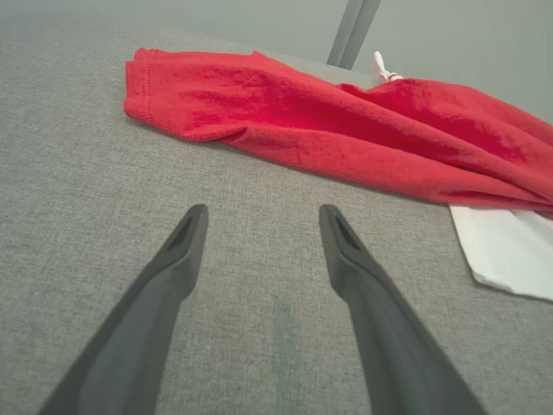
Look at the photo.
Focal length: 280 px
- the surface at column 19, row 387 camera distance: 9.9 cm
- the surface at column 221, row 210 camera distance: 16.5 cm
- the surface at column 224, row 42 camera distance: 33.6 cm
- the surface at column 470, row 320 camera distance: 16.2 cm
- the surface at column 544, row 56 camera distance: 67.3 cm
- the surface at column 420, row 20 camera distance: 62.2 cm
